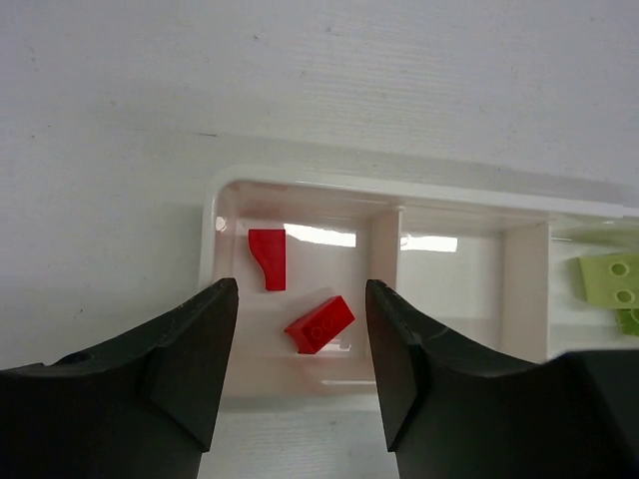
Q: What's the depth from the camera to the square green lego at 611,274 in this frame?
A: roughly 22.8 centimeters
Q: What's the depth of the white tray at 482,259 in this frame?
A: roughly 24.1 centimeters
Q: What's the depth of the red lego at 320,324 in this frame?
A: roughly 20.4 centimeters
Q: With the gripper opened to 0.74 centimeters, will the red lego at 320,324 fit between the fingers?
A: no
